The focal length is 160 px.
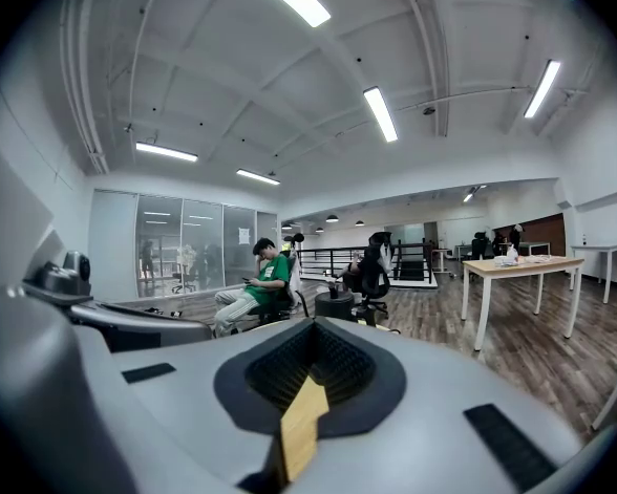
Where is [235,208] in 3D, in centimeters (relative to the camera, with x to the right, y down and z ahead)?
(-250.1, -131.3, 506.6)

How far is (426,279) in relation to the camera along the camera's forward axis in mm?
3688

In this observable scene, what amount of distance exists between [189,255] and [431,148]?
278.42 inches

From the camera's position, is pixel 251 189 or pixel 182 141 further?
pixel 251 189

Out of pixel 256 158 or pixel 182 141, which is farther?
pixel 256 158

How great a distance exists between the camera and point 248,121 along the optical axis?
117.71 inches

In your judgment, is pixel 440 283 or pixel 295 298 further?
pixel 440 283

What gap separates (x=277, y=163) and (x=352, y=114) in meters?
2.923

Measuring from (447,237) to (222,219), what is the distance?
8.149 metres

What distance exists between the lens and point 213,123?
111.38 inches

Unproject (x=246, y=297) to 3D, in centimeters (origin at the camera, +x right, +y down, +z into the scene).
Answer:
(-70.3, 56.9, 168.8)

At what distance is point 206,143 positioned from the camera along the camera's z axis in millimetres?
3383

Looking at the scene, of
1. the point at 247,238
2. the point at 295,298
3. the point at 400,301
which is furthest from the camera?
the point at 247,238

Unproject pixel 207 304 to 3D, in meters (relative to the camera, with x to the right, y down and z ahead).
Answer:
(-2.261, 1.302, 3.122)

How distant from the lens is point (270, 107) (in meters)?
2.609

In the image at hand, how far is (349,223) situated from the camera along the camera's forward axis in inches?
237.66

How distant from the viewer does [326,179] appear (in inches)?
192.98

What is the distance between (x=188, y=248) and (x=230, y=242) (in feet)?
4.355

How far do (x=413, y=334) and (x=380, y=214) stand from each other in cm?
466.3

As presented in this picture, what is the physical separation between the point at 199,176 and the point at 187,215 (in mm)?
1282

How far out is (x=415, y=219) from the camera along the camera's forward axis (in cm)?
520.7

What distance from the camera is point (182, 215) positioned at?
378.8 cm

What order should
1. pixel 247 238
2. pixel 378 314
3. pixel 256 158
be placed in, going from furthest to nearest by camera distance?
pixel 247 238 → pixel 256 158 → pixel 378 314
